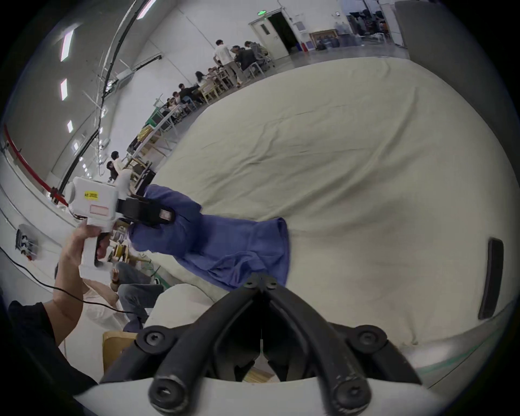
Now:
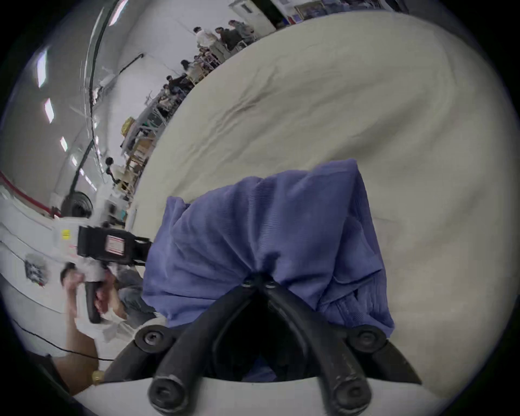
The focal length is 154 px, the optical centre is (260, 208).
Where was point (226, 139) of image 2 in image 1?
[241, 181]
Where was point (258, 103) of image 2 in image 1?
[262, 162]
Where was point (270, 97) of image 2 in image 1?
[270, 161]
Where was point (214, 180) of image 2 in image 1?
[233, 205]
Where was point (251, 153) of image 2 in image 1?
[255, 195]
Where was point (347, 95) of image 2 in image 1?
[307, 172]
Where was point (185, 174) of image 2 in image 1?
[210, 196]
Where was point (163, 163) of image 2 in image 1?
[184, 179]
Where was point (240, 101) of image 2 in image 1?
[251, 155]
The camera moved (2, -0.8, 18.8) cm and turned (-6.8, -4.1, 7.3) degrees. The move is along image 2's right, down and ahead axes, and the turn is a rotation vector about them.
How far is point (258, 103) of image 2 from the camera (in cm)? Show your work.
Same point in image 1: (262, 162)
Lens distortion: too large to triangulate
Depth ≈ 21.5 cm
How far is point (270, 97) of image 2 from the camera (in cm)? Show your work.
Same point in image 1: (270, 161)
Lens distortion: too large to triangulate
Depth ≈ 20.2 cm
